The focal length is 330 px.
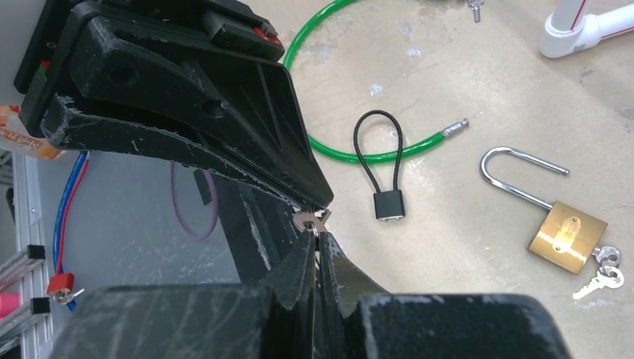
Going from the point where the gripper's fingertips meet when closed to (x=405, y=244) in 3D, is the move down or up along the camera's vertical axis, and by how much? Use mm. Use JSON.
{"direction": "down", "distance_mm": 45}

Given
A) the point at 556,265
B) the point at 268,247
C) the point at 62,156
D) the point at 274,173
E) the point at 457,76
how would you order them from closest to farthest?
the point at 274,173
the point at 556,265
the point at 457,76
the point at 268,247
the point at 62,156

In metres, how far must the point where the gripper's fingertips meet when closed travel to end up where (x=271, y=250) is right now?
0.31

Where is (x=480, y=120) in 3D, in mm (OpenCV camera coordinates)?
(184, -75, 378)

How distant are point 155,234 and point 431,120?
1.493 feet

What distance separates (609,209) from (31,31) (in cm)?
43.1

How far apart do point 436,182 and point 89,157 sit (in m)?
0.66

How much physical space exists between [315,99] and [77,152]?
0.53m

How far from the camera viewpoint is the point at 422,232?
374 mm

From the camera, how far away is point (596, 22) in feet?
1.06

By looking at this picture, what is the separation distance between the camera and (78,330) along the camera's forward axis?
0.03m

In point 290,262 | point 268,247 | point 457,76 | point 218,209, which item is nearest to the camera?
point 290,262

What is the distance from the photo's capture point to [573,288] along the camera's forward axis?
12.09 inches

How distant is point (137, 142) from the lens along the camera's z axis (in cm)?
12.9

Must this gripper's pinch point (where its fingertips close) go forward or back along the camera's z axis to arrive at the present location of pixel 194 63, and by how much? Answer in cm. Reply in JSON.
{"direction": "back", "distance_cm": 2.5}

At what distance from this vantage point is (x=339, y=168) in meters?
0.43

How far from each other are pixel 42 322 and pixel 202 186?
1.332 ft

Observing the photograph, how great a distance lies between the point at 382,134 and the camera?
422 millimetres

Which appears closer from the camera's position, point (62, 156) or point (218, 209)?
point (218, 209)

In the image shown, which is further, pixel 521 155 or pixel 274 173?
pixel 521 155

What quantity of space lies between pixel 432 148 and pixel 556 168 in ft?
0.42

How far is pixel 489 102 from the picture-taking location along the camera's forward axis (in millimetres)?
378

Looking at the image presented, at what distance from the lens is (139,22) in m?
0.11

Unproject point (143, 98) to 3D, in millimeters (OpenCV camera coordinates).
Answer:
(-63, -30, 112)

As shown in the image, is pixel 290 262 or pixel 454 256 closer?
pixel 290 262

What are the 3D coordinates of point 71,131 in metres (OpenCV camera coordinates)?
(-0.087, -0.018, 0.111)

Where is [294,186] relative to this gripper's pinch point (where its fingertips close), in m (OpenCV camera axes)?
(-0.012, -0.025, 0.011)
